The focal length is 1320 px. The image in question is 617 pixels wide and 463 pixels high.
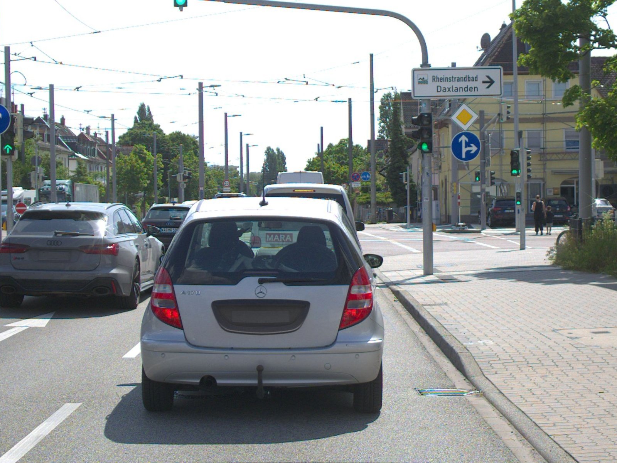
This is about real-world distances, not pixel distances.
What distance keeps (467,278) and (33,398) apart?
15010 mm

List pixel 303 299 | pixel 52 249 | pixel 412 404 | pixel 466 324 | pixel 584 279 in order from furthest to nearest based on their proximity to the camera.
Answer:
1. pixel 584 279
2. pixel 52 249
3. pixel 466 324
4. pixel 412 404
5. pixel 303 299

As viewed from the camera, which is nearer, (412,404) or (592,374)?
(412,404)

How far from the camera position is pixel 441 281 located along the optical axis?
77.4 feet

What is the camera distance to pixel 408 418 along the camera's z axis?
9537mm

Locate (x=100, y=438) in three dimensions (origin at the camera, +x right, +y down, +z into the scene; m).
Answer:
(-1.36, 1.34, 8.63)

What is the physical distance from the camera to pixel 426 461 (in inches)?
315

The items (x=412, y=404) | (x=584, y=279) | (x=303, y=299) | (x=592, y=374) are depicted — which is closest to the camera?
(x=303, y=299)

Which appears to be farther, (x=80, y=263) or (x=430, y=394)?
(x=80, y=263)

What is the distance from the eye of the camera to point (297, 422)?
30.4 ft

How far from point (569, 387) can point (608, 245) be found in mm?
14436

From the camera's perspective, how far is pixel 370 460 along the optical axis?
7.87 m

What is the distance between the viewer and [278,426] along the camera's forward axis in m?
9.09

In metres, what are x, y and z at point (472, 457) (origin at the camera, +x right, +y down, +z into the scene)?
(1.01, 1.38, 8.11)

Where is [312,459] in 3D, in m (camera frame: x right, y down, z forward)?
(0.03, 1.38, 8.04)

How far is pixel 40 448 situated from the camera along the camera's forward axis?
8.25 metres

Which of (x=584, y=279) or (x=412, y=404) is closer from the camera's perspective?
(x=412, y=404)

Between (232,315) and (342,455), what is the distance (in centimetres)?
130

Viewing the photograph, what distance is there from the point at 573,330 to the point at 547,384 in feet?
10.4

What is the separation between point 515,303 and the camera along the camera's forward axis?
17.9 metres

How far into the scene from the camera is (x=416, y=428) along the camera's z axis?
9130 mm

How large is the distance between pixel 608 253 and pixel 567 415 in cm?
1544

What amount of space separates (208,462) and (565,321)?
8.23m
